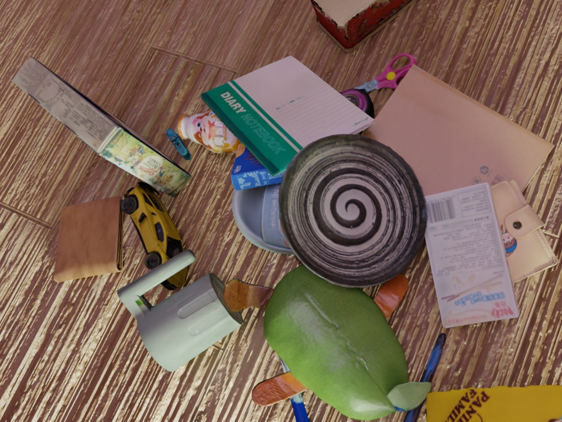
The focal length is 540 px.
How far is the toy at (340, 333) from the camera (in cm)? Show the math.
Edge pixels: (224, 292), (406, 292)
Actual span ≈ 21.0 cm
Span in pixels = 406 - 224 = 182 px
Depth = focal length * actual span / span in pixels = 540 * 21.0 / 182 = 62.3 cm
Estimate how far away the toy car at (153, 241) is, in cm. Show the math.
Edge pixels: (134, 186), (179, 288)
Actual span ≈ 14.9 cm
Span in pixels = sqrt((179 - 134)^2 + (288 - 186)^2) = 111 px
Depth = focal length * actual span / span in pixels = 540 * 14.9 / 111 = 72.5 cm
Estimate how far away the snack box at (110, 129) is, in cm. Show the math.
Edge pixels: (19, 68), (179, 191)
Actual span ≈ 27.1 cm
Span in pixels = sqrt((179 - 19)^2 + (191 - 68)^2) = 202 px
Depth = focal length * actual span / span in pixels = 540 * 27.1 / 202 = 72.4 cm
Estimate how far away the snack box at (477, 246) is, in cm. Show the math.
Edge pixels: (453, 189), (481, 322)
Actual span ≈ 15.8 cm
Span in pixels = sqrt((481 - 453)^2 + (322 - 189)^2) = 136 px
Depth = focal length * actual span / span in pixels = 540 * 15.8 / 136 = 62.7 cm
